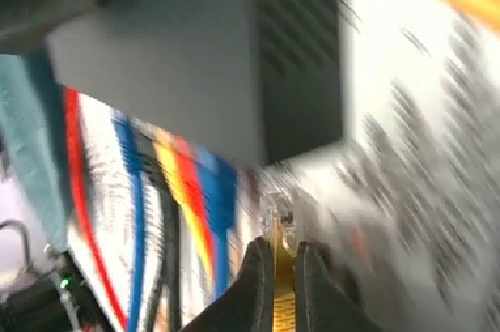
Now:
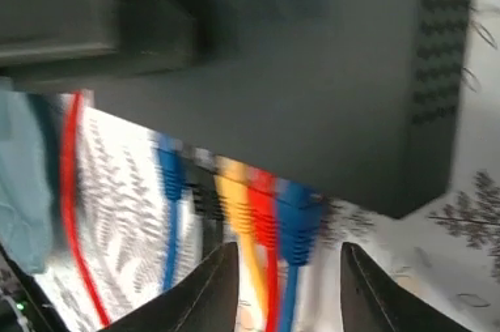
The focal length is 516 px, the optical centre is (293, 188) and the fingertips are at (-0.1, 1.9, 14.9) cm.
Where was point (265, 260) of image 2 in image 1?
[199, 226]
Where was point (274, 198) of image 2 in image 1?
[197, 164]
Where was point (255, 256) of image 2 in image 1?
[193, 223]
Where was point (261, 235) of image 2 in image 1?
[191, 201]
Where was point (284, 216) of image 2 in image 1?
[204, 181]
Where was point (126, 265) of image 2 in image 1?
[128, 241]
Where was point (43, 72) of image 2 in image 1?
out of view
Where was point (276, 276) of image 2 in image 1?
[212, 237]
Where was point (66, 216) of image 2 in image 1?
[75, 193]
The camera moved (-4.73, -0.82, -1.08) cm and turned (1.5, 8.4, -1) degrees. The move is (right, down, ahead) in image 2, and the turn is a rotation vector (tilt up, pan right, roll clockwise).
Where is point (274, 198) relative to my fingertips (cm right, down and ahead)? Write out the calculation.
Match in image 1: (197, 164)
Lens distortion: small
Corrected for the turn = (197, 164) rotated by (-1.5, -8.4, 1) degrees = (116, 174)
Disparity in x = 116 - 274 = -158 px
Pixels from centre = 116 - 293 = -177 px
Depth = (focal length * move right - pixels from centre * move ahead) / disparity = (516 * (-4.73) - (-177) * (-1.08)) / (-158) = (-2440.68 - 191.16) / (-158) = -2631.84 / (-158) = 16.7 cm
Right of the camera = (x - centre x) * depth / focal length = (274 - 293) * 16.7 / 516 = -0.6 cm
Down from the camera = (y - centre y) * depth / focal length = (198 - 188) * 16.7 / 516 = 0.3 cm
Offset = (right, down, depth) - fingertips = (-0.6, 0.3, 16.7) - (-0.1, 1.9, 14.9) = (-0.5, -1.6, 1.8) cm
Between the fingers? no
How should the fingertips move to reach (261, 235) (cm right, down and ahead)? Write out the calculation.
Match in image 1: (191, 201)
Lens distortion: small
Corrected for the turn = (191, 201) rotated by (-1.5, -8.4, 1) degrees = (109, 213)
Disparity in x = 109 - 261 = -152 px
Pixels from centre = 109 - 293 = -184 px
Depth = (focal length * move right - pixels from centre * move ahead) / disparity = (516 * (-4.73) - (-184) * (-1.08)) / (-152) = (-2440.68 - 198.72) / (-152) = -2639.4 / (-152) = 17.4 cm
Right of the camera = (x - centre x) * depth / focal length = (261 - 293) * 17.4 / 516 = -1.1 cm
Down from the camera = (y - centre y) * depth / focal length = (235 - 188) * 17.4 / 516 = 1.6 cm
Offset = (right, down, depth) - fingertips = (-1.1, 1.6, 17.4) - (-0.1, 1.9, 14.9) = (-1.0, -0.3, 2.5) cm
Between the fingers? no
